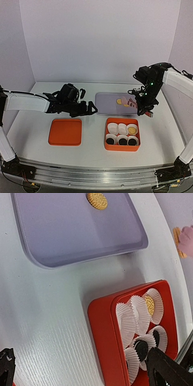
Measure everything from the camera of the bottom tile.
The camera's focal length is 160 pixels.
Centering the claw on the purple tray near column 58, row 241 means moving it 3.6 centimeters to the left and 4.2 centimeters up.
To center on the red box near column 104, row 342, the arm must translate right.
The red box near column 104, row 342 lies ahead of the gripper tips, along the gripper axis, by 9.6 centimeters.
